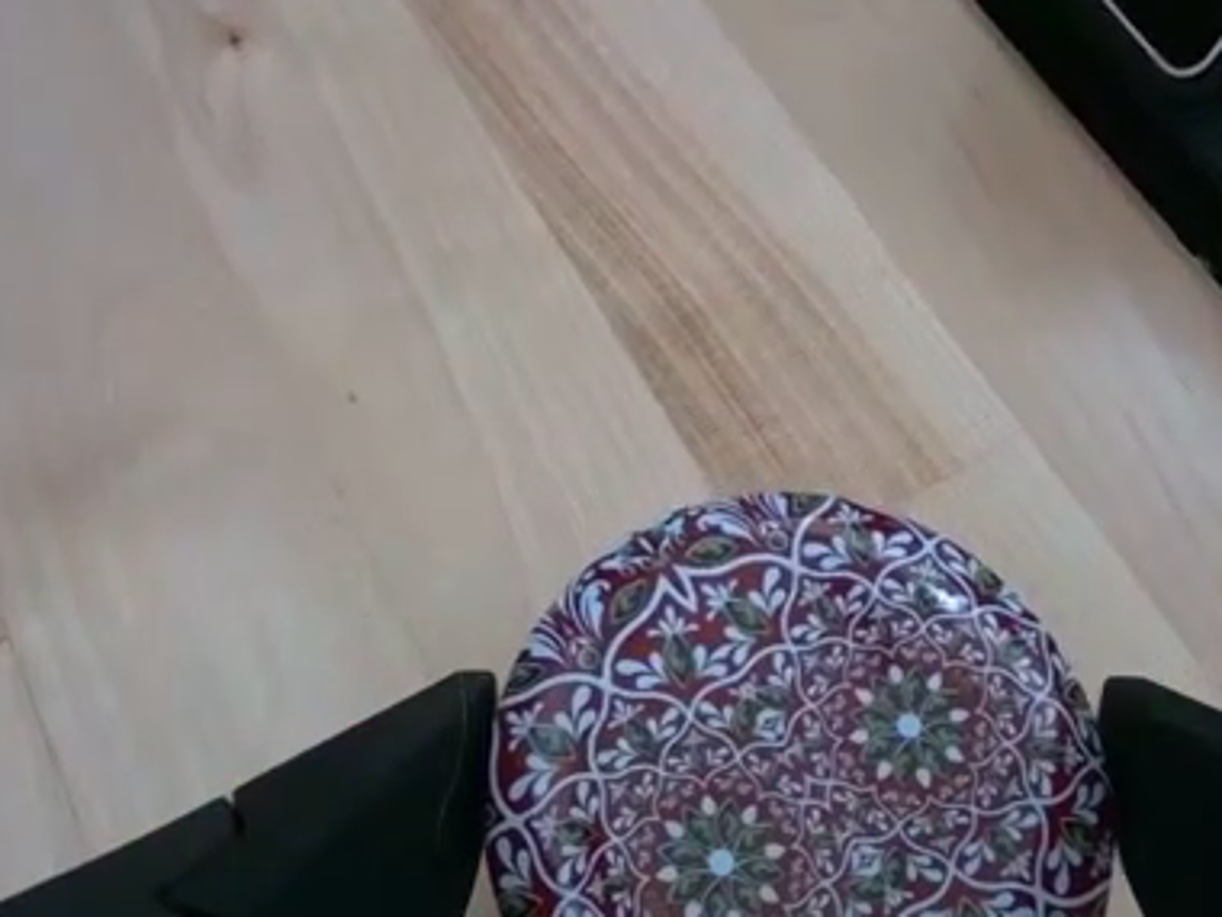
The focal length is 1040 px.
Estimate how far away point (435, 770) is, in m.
0.087
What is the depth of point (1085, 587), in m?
0.153
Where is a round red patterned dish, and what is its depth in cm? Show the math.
Location: (805, 854)
Edge pixels: (493, 797), (1104, 797)
Size in pixels = 1104 - 493 = 611 px
Real size ≈ 5.7 cm
Depth = focal length · real size / size in pixels = 1040 · 5.7 / 611 = 9.7 cm
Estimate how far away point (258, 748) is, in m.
0.137
